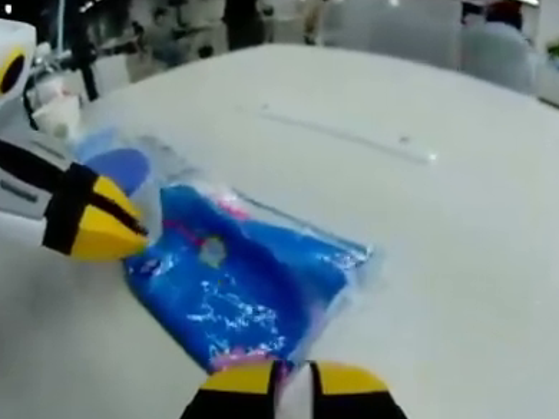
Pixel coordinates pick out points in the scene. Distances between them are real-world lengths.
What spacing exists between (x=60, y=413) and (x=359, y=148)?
0.329 metres

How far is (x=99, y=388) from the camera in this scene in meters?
0.120

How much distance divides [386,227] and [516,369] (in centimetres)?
13.1

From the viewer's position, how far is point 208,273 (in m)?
0.162

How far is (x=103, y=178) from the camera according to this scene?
0.176 metres

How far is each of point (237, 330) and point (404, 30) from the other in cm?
114.7

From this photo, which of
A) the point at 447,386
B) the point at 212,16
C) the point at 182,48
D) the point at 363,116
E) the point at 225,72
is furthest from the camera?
the point at 182,48

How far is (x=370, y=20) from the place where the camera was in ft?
3.142

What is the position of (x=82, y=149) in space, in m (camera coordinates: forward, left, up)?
(0.320, 0.248, 0.078)

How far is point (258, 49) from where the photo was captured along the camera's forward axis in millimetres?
935

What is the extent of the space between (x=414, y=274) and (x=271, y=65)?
63.7cm

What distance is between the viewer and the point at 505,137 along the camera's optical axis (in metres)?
0.331

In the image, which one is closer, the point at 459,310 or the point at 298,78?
the point at 459,310

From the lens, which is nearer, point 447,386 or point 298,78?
point 447,386

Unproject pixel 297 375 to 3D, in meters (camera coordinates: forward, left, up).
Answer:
(0.128, -0.008, -0.078)

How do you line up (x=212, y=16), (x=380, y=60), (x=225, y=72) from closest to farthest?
1. (x=225, y=72)
2. (x=380, y=60)
3. (x=212, y=16)

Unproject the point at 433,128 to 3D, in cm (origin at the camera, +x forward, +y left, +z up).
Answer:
(34.2, -19.4, 10.6)

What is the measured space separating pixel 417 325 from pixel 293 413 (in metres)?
0.080

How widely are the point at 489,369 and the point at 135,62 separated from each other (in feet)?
17.139

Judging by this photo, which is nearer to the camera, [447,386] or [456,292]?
[447,386]

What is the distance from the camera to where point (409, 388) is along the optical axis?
11.6 centimetres

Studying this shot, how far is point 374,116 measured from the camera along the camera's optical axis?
36.9 centimetres

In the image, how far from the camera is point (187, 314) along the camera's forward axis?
14.5cm
